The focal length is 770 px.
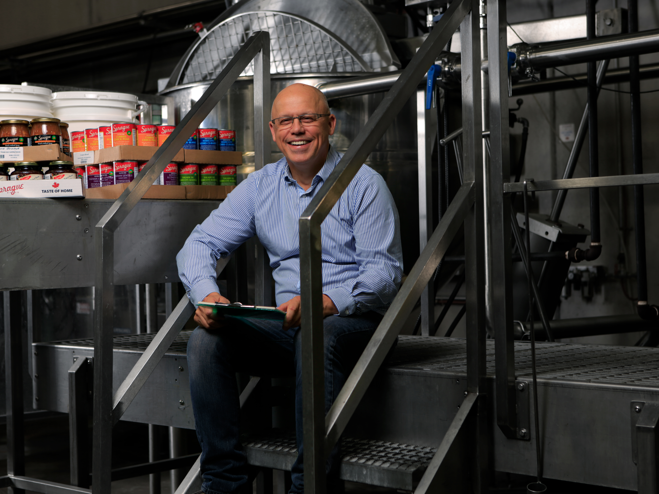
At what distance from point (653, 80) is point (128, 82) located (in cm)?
384

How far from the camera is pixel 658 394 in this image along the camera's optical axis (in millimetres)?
1548

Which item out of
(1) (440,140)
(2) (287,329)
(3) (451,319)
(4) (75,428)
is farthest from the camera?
(3) (451,319)

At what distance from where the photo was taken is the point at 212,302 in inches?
73.4

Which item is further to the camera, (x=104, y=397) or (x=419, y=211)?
(x=419, y=211)

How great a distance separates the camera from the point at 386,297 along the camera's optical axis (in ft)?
6.06

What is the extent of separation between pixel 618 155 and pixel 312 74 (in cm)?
172

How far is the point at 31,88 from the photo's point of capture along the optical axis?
7.74 feet

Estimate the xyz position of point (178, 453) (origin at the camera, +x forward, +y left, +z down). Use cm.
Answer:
(335, 66, 90)

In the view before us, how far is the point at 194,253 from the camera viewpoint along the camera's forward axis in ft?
6.76

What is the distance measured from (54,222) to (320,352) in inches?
38.2

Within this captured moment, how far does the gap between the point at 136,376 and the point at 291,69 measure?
1862mm

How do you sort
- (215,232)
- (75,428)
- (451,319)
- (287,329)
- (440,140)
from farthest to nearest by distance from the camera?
(451,319), (440,140), (75,428), (215,232), (287,329)

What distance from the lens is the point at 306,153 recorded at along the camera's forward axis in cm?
204

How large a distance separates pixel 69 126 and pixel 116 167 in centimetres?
42

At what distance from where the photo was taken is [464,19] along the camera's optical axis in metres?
1.76

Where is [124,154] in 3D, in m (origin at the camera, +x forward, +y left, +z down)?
(2.20, 0.59, -0.27)

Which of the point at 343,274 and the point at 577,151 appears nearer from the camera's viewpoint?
the point at 343,274

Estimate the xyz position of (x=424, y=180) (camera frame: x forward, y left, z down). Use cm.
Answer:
(269, -33, -23)

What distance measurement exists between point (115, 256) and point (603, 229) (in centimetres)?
276

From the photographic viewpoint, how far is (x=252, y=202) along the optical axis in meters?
2.11

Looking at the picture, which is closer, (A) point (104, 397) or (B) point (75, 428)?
(A) point (104, 397)

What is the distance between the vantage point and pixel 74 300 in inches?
175
